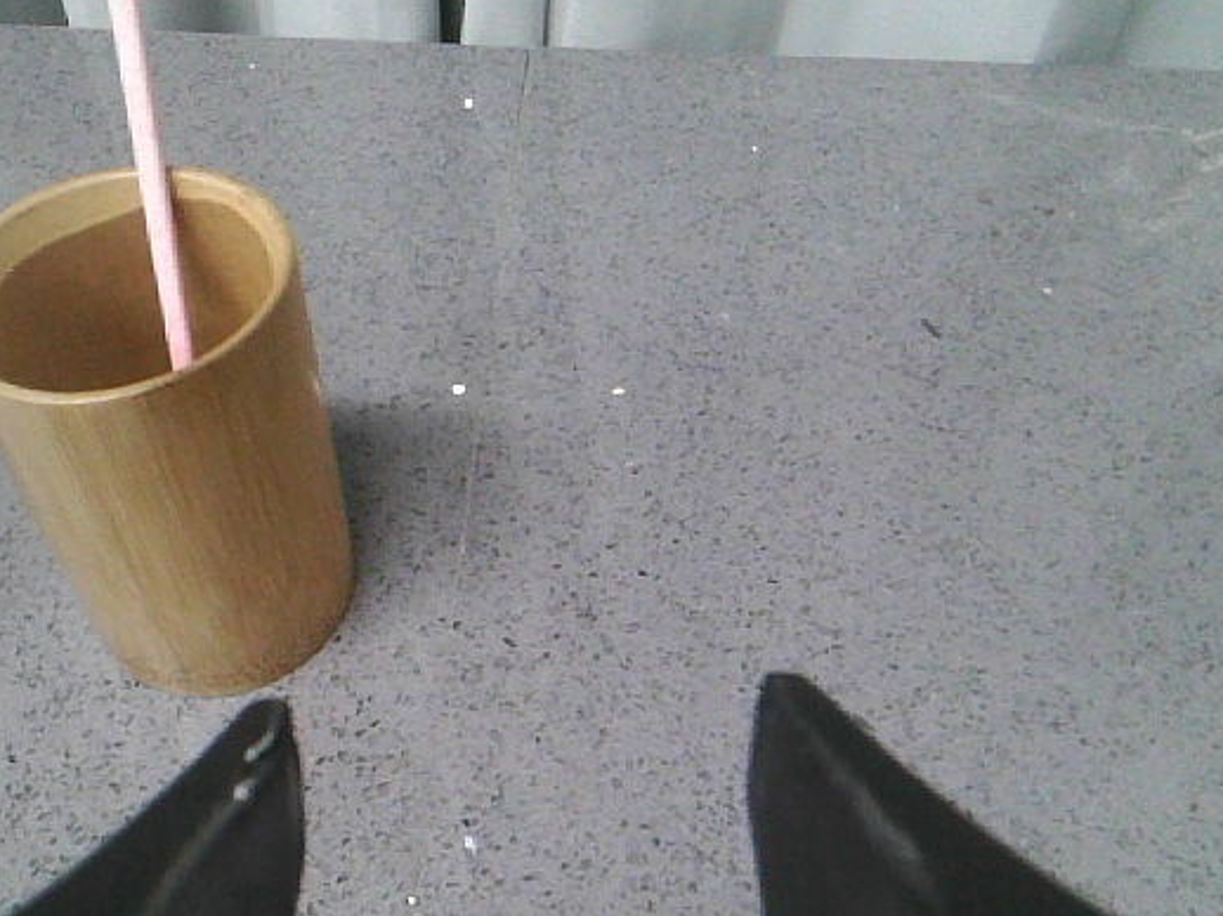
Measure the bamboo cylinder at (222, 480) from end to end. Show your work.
Actual size ~ 14.4 cm
Edges: (56, 183), (315, 647)
Apparent size = sqrt((315 - 56)**2 + (647 - 183)**2) = 531 px
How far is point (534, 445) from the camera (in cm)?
40.3
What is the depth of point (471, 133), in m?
0.524
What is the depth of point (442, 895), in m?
0.301
